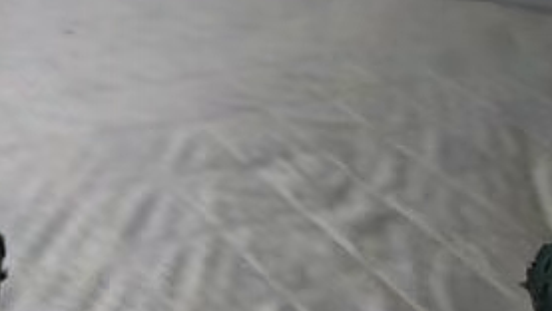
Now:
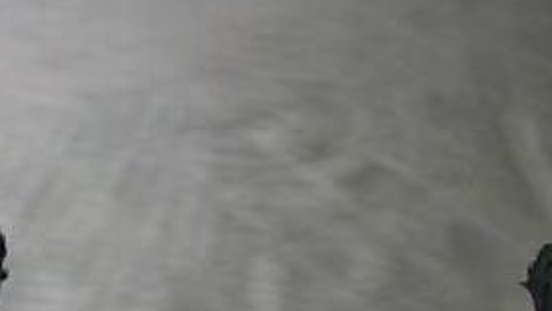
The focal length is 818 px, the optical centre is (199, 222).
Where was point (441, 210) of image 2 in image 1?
[453, 264]
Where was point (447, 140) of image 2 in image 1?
[466, 191]
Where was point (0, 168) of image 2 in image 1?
[11, 198]
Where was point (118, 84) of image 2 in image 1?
[137, 118]
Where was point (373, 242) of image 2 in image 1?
[380, 294]
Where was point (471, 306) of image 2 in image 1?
out of view
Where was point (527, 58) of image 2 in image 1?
out of view
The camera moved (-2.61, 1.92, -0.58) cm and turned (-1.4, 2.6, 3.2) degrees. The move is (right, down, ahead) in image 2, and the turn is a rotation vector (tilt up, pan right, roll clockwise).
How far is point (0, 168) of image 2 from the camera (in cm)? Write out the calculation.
Same point in image 1: (11, 198)
Lens distortion: small
With the camera's turn undone = (11, 198) rotated by (1.4, -2.6, -3.2) degrees = (-30, 189)
Disparity in x = -30 - 0 = -30 px
Pixels from centre = -30 - 199 = -229 px
Depth = (focal length * move right - pixels from centre * move ahead) / disparity = (818 * (-2.61) - (-229) * (-0.58)) / (-30) = (-2134.98 - 132.82) / (-30) = -2267.8 / (-30) = 75.6 cm
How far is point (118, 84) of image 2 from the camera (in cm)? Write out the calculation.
Same point in image 1: (137, 118)
Lens distortion: small
With the camera's turn undone = (137, 118) rotated by (1.4, -2.6, -3.2) degrees = (93, 102)
Disparity in x = 93 - 118 = -25 px
Pixels from centre = 93 - 199 = -106 px
Depth = (focal length * move right - pixels from centre * move ahead) / disparity = (818 * (-2.61) - (-106) * (-0.58)) / (-25) = (-2134.98 - 61.48) / (-25) = -2196.46 / (-25) = 87.9 cm
